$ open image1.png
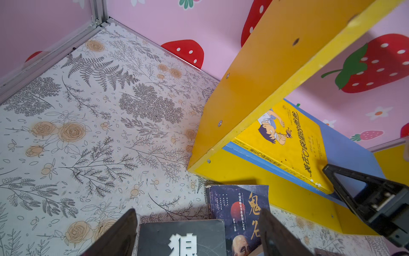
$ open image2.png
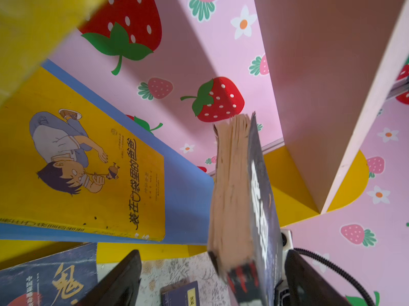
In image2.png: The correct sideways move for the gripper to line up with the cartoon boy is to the left.
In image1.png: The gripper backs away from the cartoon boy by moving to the left.
